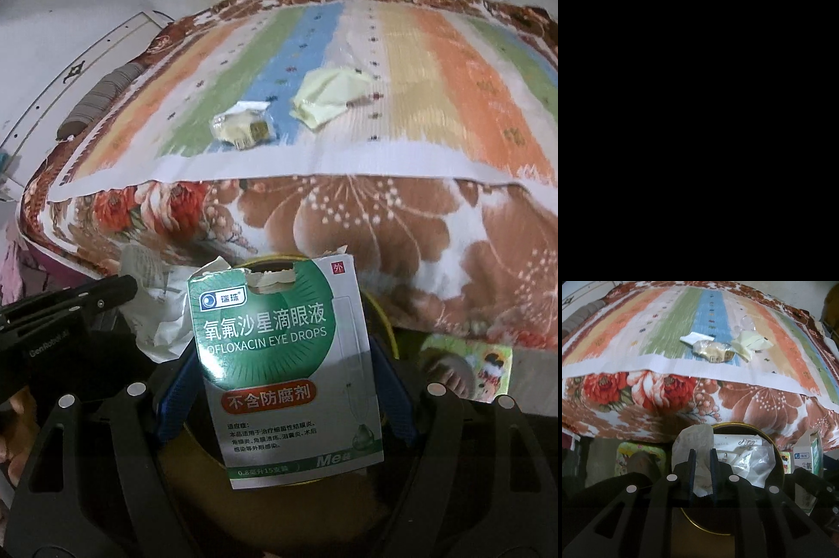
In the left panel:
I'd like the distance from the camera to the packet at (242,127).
~250 millimeters

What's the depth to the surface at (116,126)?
~474 millimeters

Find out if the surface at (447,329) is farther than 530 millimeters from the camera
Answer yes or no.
No

